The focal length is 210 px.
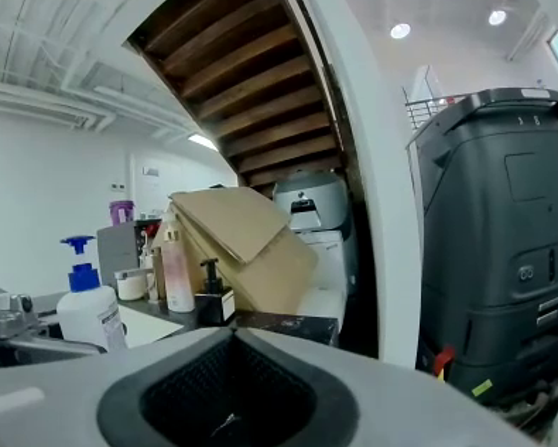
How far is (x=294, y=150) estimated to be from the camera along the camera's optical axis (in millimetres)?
2256

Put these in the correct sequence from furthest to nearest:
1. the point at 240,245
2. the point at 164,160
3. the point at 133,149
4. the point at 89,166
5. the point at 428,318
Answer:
1. the point at 164,160
2. the point at 133,149
3. the point at 89,166
4. the point at 428,318
5. the point at 240,245

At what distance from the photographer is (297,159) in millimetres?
2344

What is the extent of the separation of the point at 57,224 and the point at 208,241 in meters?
2.44

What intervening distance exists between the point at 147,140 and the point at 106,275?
251.2cm

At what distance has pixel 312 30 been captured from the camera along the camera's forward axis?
1.51 m

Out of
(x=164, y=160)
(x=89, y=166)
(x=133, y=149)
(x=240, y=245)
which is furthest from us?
(x=164, y=160)

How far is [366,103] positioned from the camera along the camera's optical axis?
554 millimetres

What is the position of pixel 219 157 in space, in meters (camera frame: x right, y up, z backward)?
(-1.199, 1.372, -4.183)

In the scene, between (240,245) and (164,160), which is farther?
(164,160)

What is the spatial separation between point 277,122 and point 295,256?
5.562 ft

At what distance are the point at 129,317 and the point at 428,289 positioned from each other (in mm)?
990

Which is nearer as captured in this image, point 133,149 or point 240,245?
point 240,245

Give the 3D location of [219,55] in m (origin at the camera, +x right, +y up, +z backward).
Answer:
(-0.448, 1.431, -1.491)

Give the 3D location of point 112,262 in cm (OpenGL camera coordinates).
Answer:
(-90.8, -22.0, -94.4)

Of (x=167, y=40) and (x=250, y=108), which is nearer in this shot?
(x=167, y=40)

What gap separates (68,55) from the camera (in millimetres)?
1060

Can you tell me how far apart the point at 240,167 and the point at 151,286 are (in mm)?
2161

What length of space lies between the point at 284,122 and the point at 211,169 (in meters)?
2.33

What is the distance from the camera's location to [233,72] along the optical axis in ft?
5.16

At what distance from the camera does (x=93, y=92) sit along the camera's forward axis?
58.48 inches

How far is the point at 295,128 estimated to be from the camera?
78.95 inches

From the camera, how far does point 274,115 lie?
185.3 centimetres
